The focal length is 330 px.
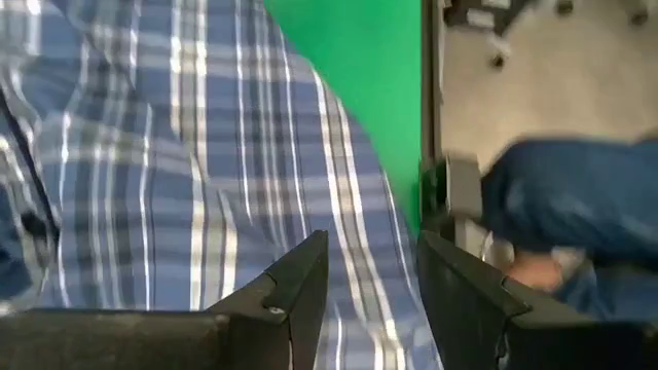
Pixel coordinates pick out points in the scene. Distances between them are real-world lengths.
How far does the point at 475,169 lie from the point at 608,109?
5.372 ft

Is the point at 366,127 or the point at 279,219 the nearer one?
the point at 279,219

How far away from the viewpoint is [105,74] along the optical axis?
0.696 ft

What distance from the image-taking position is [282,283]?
0.226 feet

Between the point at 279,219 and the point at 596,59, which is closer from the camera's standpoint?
the point at 279,219

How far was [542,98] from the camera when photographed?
1390 millimetres

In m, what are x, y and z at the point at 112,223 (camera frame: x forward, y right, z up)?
(0.175, -0.117, -0.019)

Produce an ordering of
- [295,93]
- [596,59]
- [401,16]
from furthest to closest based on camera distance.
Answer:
[596,59] → [401,16] → [295,93]

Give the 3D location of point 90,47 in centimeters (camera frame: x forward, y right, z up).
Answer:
(21.0, -15.4, 9.0)

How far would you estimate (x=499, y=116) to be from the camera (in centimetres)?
132.7

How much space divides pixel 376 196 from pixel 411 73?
0.468 ft

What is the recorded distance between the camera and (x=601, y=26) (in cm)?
158.7

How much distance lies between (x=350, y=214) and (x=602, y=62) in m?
1.85

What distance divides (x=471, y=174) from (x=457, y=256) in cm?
17.1

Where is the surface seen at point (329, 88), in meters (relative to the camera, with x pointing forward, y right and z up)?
(0.290, -0.002, 0.086)

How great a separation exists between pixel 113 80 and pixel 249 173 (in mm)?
104

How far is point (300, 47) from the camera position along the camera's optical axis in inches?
12.51

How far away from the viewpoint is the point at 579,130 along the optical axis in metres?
1.36

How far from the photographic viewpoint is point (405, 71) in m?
0.33

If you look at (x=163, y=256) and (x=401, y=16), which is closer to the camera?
(x=163, y=256)

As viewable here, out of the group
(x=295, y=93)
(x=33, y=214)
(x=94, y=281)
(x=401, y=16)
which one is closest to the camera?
(x=94, y=281)

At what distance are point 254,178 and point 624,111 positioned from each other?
1.81 metres

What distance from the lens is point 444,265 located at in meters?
0.08
